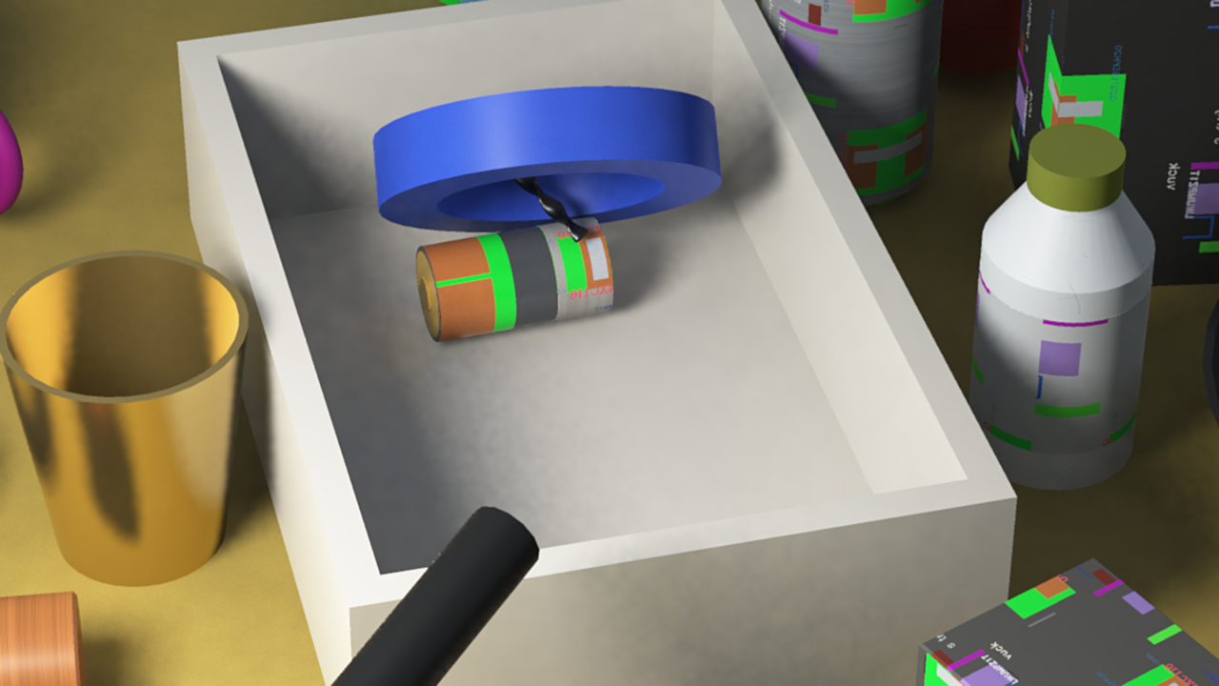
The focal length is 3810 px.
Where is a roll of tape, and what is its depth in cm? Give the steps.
Pixel: (546, 141)
Edge pixels: (375, 173), (717, 143)
Size in pixels = √((717 - 375)² + (173 - 143)²) = 343 px
Real size ≈ 11.2 cm
Distance = focal length × real size / size in pixels = 3810 × 11.2 / 343 = 124.4 cm
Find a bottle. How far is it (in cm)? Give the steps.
Pixel: (1063, 314)
Edge pixels: (1043, 489), (1081, 124)
Size in pixels = √((1081 - 1043)² + (489 - 124)²) = 367 px
Real size ≈ 12.3 cm
Distance = focal length × real size / size in pixels = 3810 × 12.3 / 367 = 127.7 cm
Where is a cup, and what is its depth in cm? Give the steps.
Pixel: (136, 453)
Edge pixels: (124, 251), (124, 586)
Size in pixels = 586 - 251 = 335 px
Real size ≈ 10.5 cm
Distance = focal length × real size / size in pixels = 3810 × 10.5 / 335 = 119.4 cm
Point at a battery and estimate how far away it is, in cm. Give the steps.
Pixel: (513, 279)
Edge pixels: (419, 295), (609, 261)
Size in pixels = √((609 - 419)² + (295 - 261)²) = 193 px
Real size ≈ 6.5 cm
Distance = focal length × real size / size in pixels = 3810 × 6.5 / 193 = 128.3 cm
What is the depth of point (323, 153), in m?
1.340
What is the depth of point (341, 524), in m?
1.110
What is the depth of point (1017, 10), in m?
1.390
